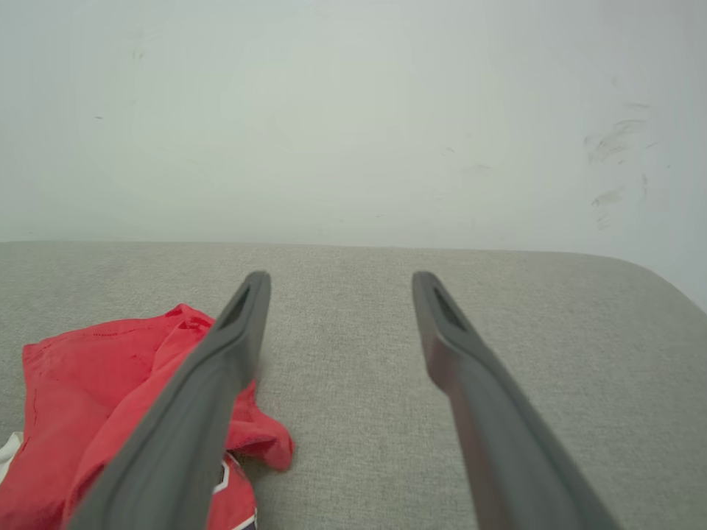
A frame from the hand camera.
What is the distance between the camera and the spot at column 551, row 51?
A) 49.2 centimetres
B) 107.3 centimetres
A)
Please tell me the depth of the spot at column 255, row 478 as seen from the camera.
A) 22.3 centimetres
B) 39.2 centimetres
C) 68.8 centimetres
A)
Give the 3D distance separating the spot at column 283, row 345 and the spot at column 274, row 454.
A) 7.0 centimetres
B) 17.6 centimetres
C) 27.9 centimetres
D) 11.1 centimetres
D)
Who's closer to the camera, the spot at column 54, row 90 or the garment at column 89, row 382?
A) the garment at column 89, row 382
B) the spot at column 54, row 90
A)
